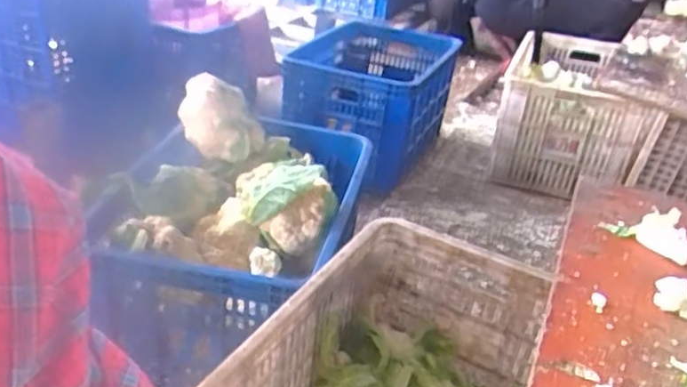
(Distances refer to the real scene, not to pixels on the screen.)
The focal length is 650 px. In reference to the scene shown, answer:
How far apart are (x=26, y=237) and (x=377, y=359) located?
2.506 feet

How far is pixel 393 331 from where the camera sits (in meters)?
1.031

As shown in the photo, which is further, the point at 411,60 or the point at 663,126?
the point at 411,60

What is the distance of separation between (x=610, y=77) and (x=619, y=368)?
88.8 cm

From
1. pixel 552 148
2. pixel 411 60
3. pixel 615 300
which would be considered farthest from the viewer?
pixel 411 60

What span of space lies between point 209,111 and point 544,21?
4.939 ft

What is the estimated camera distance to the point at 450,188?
1.841 m

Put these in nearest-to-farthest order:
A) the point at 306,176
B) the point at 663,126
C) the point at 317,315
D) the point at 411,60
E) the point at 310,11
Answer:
the point at 317,315
the point at 306,176
the point at 663,126
the point at 411,60
the point at 310,11

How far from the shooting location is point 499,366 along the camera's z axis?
3.249ft

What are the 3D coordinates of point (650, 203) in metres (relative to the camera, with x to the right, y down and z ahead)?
(0.432, 0.018, 0.956)

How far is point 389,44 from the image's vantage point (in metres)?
2.055

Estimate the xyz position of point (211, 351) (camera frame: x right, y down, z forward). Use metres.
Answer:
(-0.194, 0.230, 0.908)

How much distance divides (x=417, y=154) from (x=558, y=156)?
357mm

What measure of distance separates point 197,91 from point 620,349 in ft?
2.616

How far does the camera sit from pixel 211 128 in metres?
1.154

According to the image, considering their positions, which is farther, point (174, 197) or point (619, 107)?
point (619, 107)

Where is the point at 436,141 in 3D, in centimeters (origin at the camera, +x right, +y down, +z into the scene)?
(26.5, -14.4, 193.9)

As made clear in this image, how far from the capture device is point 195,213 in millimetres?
1035

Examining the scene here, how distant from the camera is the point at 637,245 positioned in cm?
86.9

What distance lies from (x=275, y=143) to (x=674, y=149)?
37.10 inches

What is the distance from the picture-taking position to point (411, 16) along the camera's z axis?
287.5 centimetres

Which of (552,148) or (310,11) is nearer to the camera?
(552,148)

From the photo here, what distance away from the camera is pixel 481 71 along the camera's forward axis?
2.631 meters
